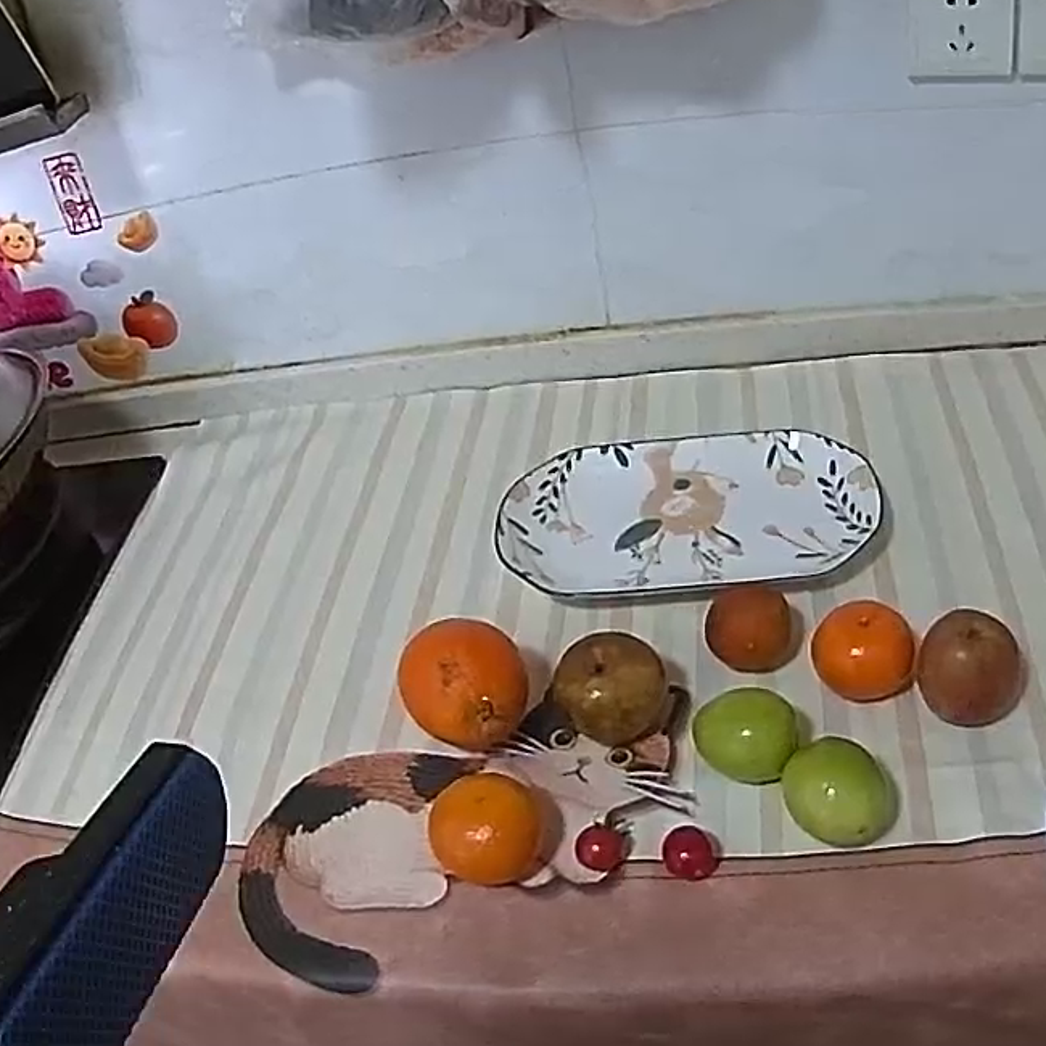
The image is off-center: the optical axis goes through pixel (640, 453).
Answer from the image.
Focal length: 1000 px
Determine the 3D coordinates of the red-brown apple in the camera frame, defined as x right, y down, z forward, and express them in centimeters.
Answer:
(18.9, 11.2, 53.4)
Give three numbers, x, y, z, in centimeters: the position of the brown pear relative to the camera, with axes x right, y down, z forward.
Answer:
(-1.5, 12.5, 55.8)
What is the camera-relative position of the mandarin, in centimeters, with the axes x right, y down, z forward?
Answer:
(13.5, 10.7, 56.8)
